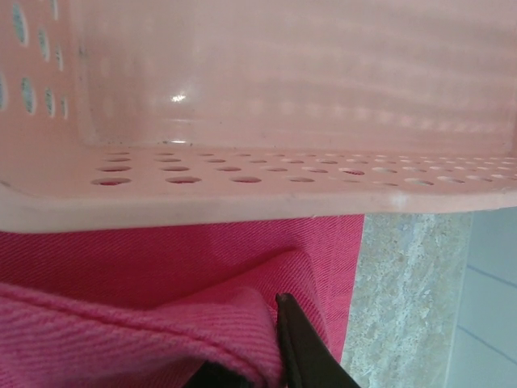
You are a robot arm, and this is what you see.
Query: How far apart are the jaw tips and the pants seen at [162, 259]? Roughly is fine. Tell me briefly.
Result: The pants seen at [162, 259] is 6 centimeters away.
